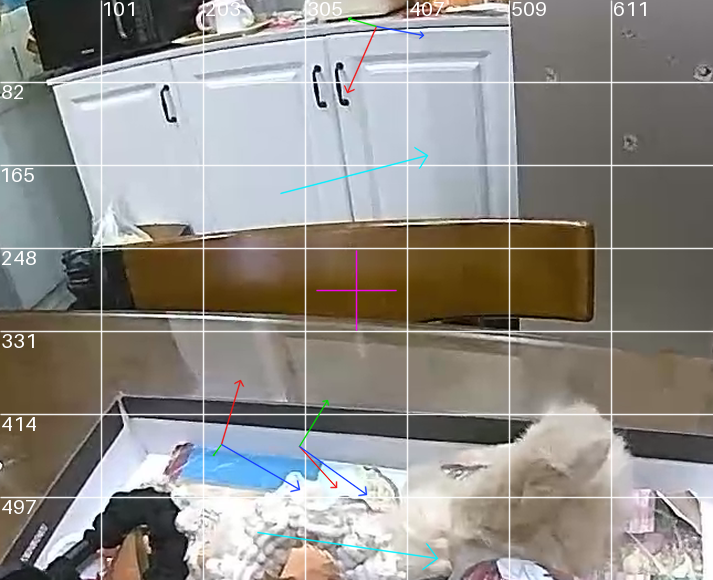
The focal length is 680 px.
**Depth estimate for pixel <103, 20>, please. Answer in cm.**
169

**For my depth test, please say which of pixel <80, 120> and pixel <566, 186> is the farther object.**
pixel <80, 120>

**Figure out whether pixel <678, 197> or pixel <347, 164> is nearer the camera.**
pixel <678, 197>

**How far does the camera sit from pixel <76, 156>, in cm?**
196

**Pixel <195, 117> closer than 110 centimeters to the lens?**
no

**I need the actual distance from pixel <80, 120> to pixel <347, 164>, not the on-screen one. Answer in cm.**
83

